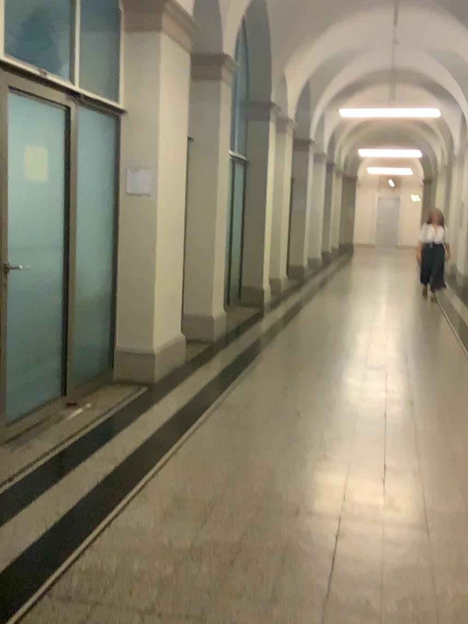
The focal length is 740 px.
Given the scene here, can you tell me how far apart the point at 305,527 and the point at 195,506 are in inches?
21.1

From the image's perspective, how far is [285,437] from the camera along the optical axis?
4.50m

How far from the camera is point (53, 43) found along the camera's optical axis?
194 inches

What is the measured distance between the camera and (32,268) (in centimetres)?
472

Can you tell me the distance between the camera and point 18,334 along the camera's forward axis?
4.58 m

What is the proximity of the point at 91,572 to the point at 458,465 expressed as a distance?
2.23 metres

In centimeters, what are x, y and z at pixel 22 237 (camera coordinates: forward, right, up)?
(454, -131, 46)

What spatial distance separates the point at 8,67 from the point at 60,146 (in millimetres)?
847

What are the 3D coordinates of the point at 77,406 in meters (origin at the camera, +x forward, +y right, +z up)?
(4.99, -1.05, -0.63)

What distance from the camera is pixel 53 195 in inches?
195

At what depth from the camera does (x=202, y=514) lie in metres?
3.42

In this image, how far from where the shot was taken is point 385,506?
11.7 feet

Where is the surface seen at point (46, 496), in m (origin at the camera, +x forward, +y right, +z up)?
(3.55, -0.89, -0.88)

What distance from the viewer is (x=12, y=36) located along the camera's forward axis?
4394 millimetres

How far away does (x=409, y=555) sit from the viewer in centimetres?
308
